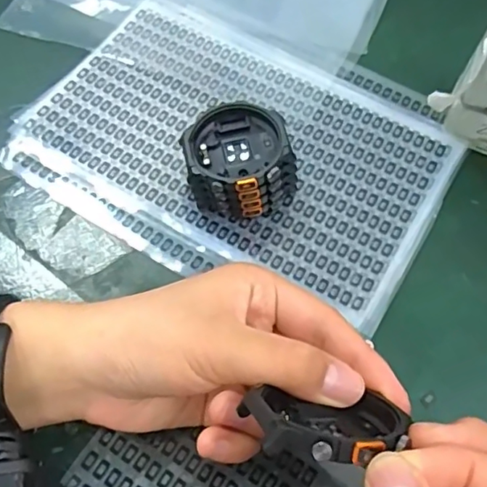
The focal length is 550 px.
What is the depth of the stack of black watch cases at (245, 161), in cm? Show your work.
Opposite edges: (237, 101), (237, 219)
Physical size ≈ 6.2 cm
Size in pixels = 219 - 101 = 118 px
Depth = focal length · physical size / size in pixels = 550 · 6.2 / 118 = 28.9 cm
